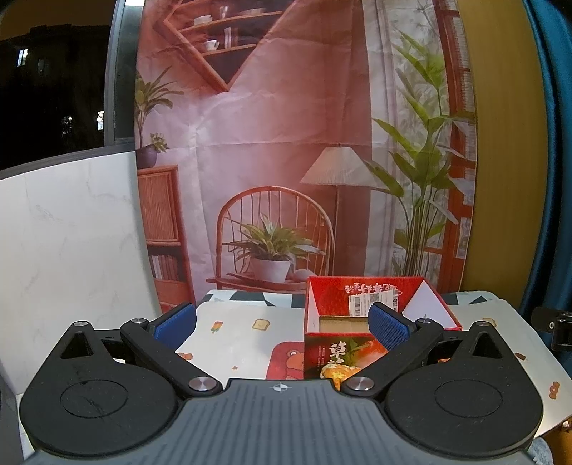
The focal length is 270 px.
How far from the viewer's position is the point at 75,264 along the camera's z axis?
3.018 ft

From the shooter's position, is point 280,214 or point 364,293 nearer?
point 364,293

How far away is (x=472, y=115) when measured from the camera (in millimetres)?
659

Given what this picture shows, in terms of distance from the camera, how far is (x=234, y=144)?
0.831 metres

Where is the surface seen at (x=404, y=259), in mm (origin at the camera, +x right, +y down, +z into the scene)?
(430, 63, 859)

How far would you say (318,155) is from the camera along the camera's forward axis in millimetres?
800

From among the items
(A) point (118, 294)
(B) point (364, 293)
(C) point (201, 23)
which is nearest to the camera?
(B) point (364, 293)

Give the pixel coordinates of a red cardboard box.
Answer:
(321,343)

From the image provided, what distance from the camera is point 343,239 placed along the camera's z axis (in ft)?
2.872

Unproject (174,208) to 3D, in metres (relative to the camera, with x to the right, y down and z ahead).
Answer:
(-0.396, -0.121, 0.936)

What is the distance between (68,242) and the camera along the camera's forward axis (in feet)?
2.896

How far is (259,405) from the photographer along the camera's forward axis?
5.3 cm

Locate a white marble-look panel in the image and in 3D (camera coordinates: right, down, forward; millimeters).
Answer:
(71, 250), at (-908, 41, 896)

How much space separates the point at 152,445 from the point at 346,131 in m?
0.852

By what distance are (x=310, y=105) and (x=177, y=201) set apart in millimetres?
570

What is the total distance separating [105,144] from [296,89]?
965 mm

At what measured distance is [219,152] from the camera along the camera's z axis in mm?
846

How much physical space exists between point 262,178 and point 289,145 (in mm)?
139

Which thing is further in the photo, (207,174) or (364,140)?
(207,174)

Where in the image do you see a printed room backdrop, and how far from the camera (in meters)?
[286, 143], 0.806 meters
